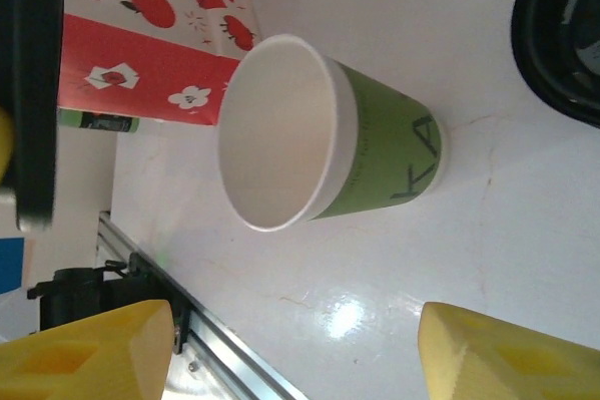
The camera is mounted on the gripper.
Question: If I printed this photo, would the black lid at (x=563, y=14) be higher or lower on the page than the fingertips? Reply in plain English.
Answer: In the photo, the black lid at (x=563, y=14) appears higher than the fingertips.

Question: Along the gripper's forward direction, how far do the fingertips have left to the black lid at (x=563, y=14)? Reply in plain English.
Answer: 0.10 m in the pointing direction.

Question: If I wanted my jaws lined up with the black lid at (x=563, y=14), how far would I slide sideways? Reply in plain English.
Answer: Around 0.11 m right.

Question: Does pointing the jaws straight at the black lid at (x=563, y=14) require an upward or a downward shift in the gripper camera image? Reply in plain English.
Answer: Up, in the camera frame.

